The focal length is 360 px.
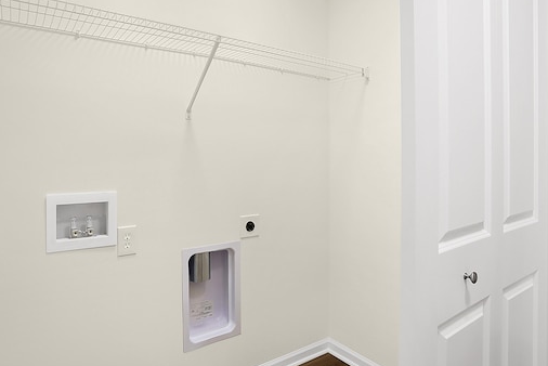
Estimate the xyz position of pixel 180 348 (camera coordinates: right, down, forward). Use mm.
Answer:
(-471, 829, 1806)

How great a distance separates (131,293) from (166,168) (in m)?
0.60

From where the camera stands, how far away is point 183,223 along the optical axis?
5.91 ft

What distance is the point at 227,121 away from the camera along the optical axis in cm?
193

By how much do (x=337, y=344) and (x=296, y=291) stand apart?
478mm

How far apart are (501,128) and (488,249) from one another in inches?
14.6

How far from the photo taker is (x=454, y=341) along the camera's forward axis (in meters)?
0.98

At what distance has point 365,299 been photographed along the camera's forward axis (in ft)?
7.21

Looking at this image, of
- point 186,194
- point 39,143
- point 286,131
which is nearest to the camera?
point 39,143

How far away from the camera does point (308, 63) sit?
2.28 meters

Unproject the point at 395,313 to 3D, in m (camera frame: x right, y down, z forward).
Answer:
(0.67, 0.72, 2.02)

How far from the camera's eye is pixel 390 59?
2019 millimetres

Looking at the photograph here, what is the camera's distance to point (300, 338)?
7.54 ft

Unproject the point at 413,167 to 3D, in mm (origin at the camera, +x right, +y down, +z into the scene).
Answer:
(327, -37, 866)

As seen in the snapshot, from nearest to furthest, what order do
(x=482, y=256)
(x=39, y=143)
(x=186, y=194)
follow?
(x=482, y=256) < (x=39, y=143) < (x=186, y=194)

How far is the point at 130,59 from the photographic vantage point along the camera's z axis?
162cm

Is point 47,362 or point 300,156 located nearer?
point 47,362

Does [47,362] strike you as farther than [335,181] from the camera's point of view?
No

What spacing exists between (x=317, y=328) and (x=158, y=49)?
1914 millimetres

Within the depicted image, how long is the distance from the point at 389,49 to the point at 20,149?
6.05ft

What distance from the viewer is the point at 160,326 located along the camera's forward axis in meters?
1.74

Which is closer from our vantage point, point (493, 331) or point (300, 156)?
point (493, 331)

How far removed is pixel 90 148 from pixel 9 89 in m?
0.35
